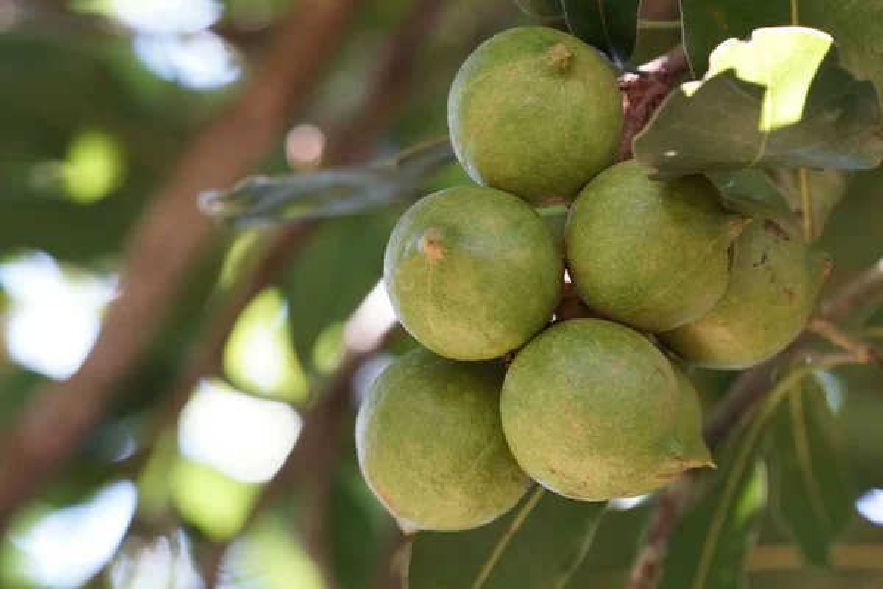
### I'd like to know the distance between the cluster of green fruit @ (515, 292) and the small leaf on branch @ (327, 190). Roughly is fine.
0.10 metres

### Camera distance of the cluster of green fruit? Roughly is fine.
0.27 metres

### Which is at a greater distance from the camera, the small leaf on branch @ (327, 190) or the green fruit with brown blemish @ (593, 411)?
the small leaf on branch

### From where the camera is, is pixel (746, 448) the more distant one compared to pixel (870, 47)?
yes

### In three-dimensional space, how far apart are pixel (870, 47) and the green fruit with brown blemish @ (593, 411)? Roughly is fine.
0.08 metres

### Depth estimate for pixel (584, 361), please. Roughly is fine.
0.26 metres

